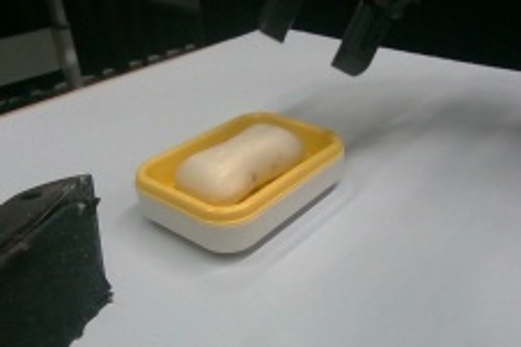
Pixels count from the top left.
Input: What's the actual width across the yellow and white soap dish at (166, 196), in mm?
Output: 135
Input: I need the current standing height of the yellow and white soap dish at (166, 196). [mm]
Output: 43
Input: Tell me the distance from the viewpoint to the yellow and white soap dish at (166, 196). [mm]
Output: 297
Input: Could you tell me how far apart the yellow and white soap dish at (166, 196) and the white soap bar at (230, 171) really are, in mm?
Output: 42
